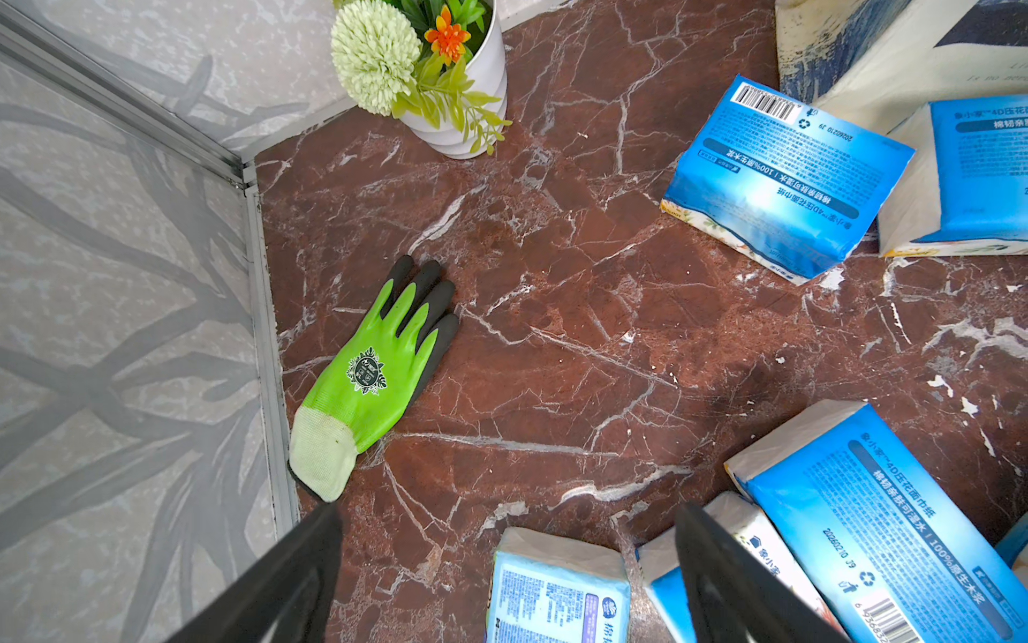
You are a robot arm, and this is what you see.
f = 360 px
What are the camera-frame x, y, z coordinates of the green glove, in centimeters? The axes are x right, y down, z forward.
(-13.1, 4.9, 36.0)
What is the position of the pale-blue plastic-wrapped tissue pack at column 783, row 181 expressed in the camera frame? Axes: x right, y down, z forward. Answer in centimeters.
(19.5, -9.2, 25.8)
